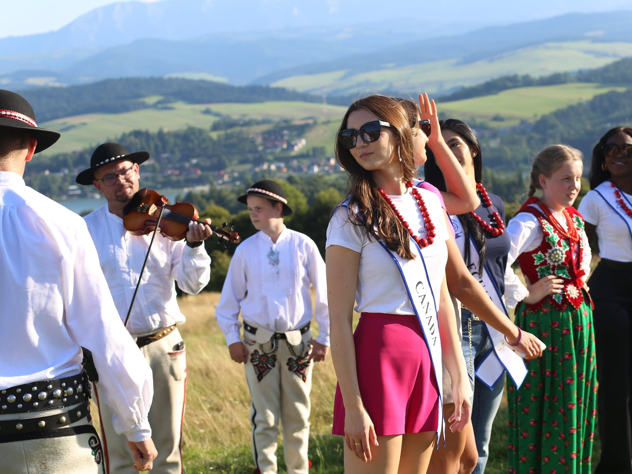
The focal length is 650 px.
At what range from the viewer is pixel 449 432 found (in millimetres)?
2963

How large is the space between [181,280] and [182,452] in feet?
7.74

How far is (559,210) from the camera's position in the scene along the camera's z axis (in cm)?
413

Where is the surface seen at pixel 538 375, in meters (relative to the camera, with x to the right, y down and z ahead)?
(1.38, 0.86, 3.98)

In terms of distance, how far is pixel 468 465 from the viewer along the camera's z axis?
10.6ft

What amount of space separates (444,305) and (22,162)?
176cm

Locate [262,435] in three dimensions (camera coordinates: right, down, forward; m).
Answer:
(-0.40, 1.48, 4.84)

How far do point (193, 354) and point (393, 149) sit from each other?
7348 millimetres

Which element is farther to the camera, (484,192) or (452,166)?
(484,192)

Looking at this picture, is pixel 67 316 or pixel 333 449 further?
pixel 333 449

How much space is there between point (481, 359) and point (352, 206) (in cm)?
164

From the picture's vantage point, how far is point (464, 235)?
3537 mm

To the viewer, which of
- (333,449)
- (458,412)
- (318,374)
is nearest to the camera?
(458,412)

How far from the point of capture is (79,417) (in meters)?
2.34

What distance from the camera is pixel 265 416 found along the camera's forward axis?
15.9 ft

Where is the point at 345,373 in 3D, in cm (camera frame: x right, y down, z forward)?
(11, 50, 235)

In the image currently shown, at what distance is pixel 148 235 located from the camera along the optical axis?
4.29 metres

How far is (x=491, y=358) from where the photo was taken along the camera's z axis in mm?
3582

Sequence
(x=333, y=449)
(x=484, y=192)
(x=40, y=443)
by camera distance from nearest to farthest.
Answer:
(x=40, y=443), (x=484, y=192), (x=333, y=449)

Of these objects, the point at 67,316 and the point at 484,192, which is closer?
the point at 67,316

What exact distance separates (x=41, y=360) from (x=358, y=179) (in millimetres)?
1331

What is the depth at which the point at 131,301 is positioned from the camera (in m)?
4.11

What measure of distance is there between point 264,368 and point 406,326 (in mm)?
2617
